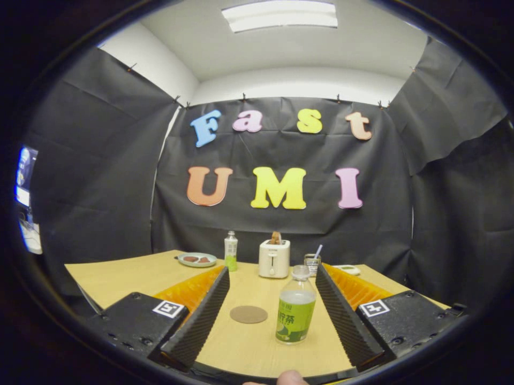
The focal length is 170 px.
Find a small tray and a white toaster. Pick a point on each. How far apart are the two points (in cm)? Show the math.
Small tray: at (190, 258), depth: about 71.9 cm
White toaster: at (273, 254), depth: about 63.8 cm
Offset in the image plane: about 41.7 cm
Depth offset = 71.9 - 63.8 = 8.1 cm
Distance = sqrt(offset in the image plane^2 + depth offset^2) = sqrt(41.7^2 + 8.1^2) = 42.5 cm
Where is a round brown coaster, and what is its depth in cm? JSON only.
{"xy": [247, 314], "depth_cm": 31.8}
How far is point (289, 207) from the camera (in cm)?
98.0
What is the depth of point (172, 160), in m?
1.110
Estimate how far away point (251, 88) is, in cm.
139.2
